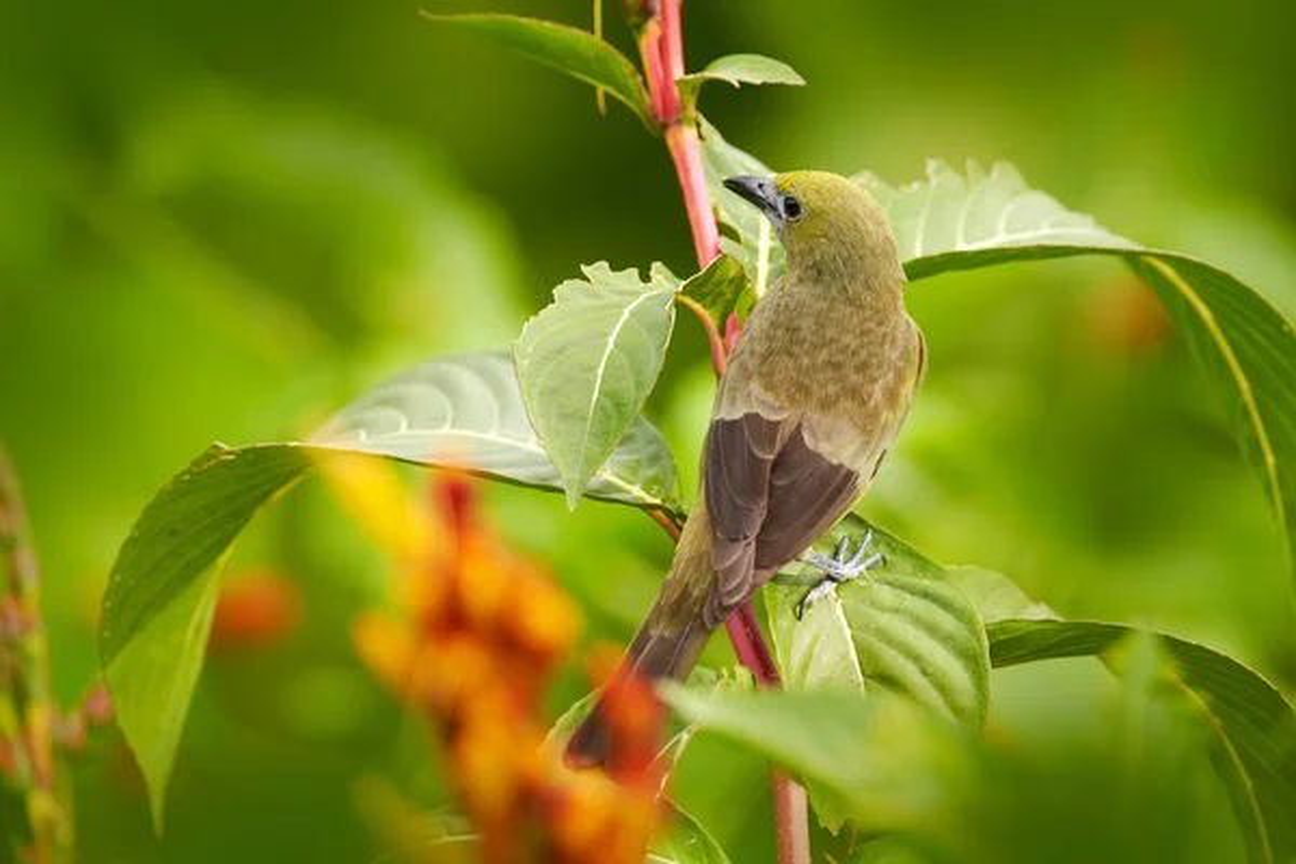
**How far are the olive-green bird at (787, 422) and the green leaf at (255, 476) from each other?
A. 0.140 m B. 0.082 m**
A.

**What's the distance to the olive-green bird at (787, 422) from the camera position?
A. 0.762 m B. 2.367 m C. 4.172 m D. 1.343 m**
A.

